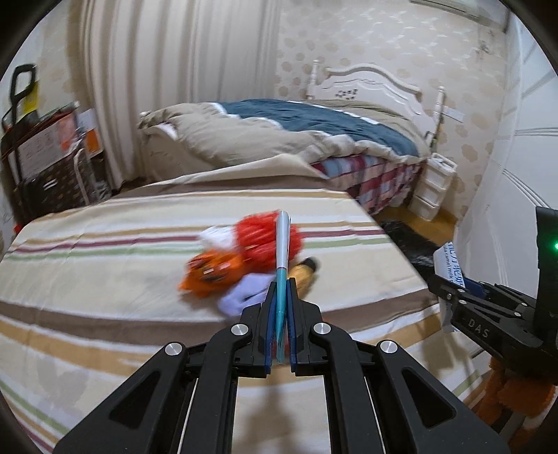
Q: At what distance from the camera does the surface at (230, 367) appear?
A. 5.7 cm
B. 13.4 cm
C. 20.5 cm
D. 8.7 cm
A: A
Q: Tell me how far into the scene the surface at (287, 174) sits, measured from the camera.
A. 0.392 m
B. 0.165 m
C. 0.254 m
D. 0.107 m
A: A
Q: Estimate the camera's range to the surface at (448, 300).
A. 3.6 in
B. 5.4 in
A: B
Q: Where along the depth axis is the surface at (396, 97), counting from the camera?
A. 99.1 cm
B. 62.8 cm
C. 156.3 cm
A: C
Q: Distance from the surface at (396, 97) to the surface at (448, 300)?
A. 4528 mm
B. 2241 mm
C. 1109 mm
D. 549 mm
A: B
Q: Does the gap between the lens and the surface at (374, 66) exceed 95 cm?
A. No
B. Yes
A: B
